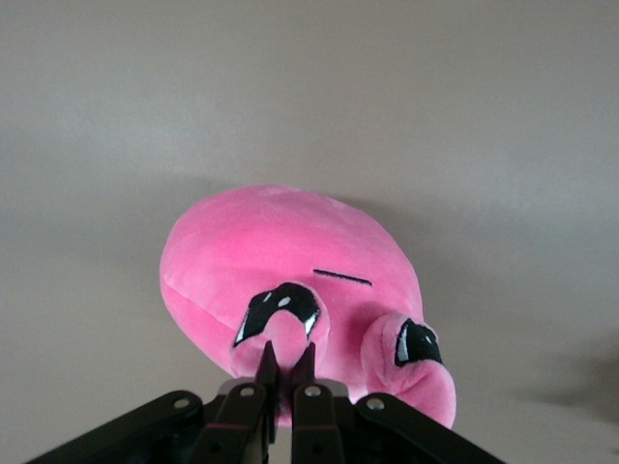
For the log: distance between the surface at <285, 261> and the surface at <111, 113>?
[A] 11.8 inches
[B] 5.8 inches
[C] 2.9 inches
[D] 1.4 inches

A

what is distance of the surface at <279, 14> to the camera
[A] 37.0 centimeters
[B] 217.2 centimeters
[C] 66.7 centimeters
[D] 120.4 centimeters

A

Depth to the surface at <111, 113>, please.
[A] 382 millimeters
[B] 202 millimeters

A

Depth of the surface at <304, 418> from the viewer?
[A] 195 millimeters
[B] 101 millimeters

B

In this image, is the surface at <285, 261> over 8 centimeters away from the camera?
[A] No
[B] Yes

B

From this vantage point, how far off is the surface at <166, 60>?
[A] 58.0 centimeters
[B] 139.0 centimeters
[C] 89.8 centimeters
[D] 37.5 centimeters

D

